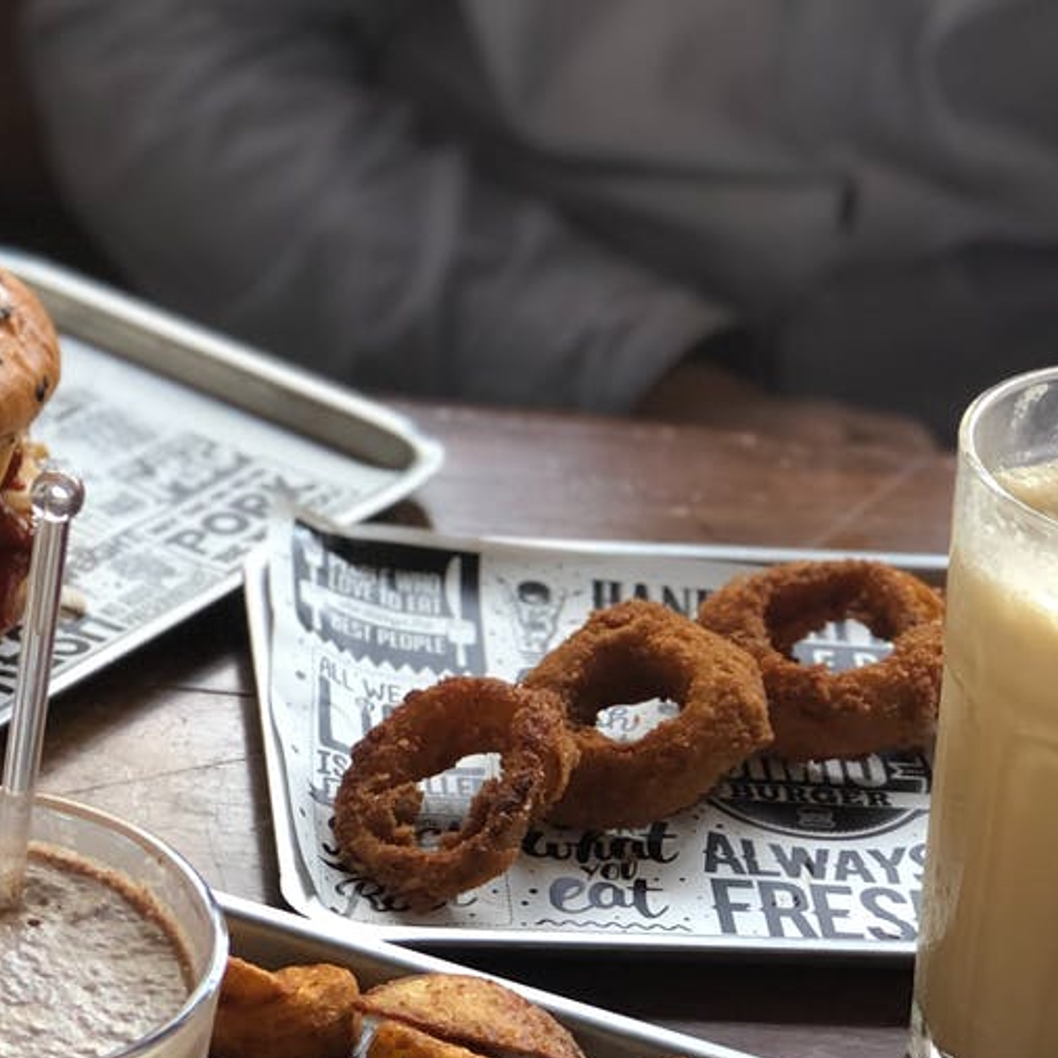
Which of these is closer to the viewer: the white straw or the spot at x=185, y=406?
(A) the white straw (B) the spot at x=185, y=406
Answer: A
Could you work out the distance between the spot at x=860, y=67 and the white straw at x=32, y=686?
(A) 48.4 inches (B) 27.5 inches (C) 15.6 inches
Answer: B
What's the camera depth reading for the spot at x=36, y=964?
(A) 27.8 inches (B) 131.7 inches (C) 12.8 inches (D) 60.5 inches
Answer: A
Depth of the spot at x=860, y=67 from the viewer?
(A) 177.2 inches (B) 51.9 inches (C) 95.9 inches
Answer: B
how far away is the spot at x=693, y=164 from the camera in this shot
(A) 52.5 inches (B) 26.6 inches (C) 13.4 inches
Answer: A
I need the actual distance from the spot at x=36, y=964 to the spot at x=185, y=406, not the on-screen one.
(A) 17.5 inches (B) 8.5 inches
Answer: A
